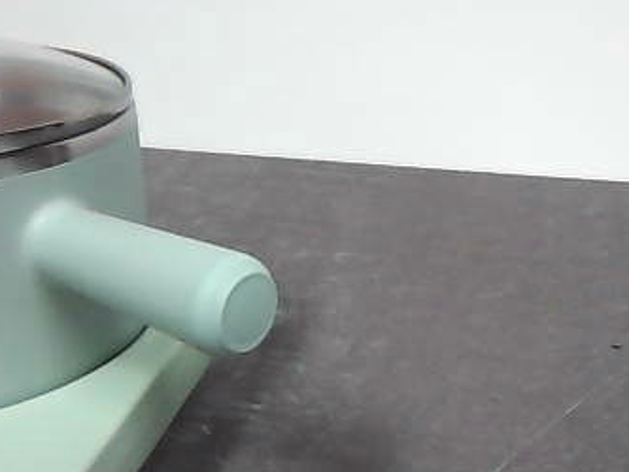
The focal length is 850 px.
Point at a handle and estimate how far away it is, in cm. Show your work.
Location: (203, 293)
Edge pixels: (138, 317), (163, 230)
Size in pixels = √((163 − 138)² + (317 − 230)²) = 91 px
Real size ≈ 2.8 cm
Depth = focal length × real size ÷ size in pixels = 850 × 2.8 ÷ 91 = 26.2 cm
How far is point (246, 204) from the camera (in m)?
0.630
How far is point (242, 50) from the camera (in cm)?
70.3
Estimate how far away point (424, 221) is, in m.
0.621
